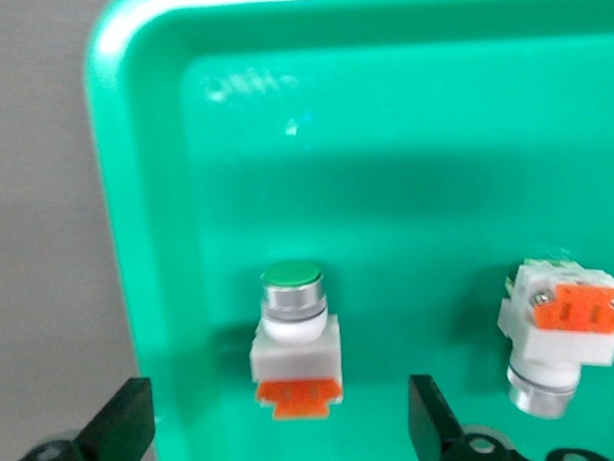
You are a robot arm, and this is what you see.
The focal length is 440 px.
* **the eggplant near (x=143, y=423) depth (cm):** not in view
* **depth of the point at (x=437, y=119) (cm):** 18.1
* **the point at (x=46, y=191) distance from the point at (x=249, y=375) (cm):** 12.6
